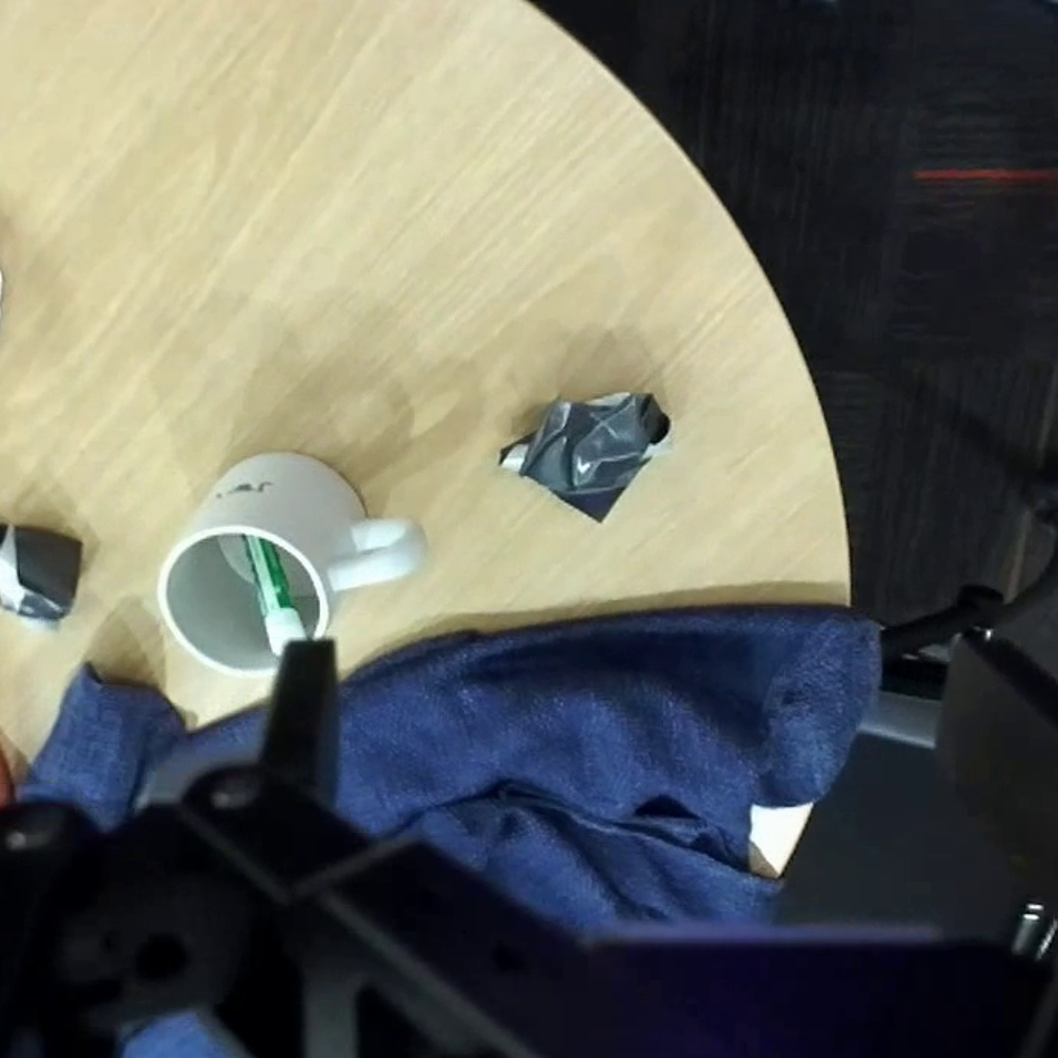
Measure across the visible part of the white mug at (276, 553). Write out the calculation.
Physical size ≈ 10.2 cm
Edges: (221, 477), (328, 626)
Apparent size = √((328 − 221)² + (626 − 477)²) = 183 px
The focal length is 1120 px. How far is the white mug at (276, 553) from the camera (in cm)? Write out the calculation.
Distance = focal length × physical size ÷ apparent size = 1120 × 10.2 ÷ 183 = 62.4 cm
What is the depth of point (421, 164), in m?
0.579
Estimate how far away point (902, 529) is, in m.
1.477
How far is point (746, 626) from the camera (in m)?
0.657
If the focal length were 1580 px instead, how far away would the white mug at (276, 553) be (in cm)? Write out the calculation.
Distance = focal length × physical size ÷ apparent size = 1580 × 10.2 ÷ 183 = 88.1 cm
